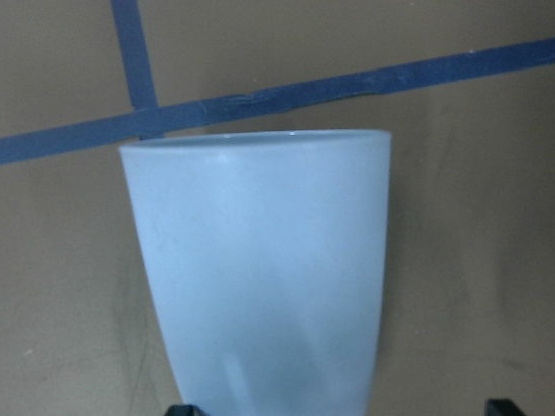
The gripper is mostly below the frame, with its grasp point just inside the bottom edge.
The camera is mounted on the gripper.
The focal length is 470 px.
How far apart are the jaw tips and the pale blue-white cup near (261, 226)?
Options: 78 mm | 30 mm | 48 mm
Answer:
78 mm
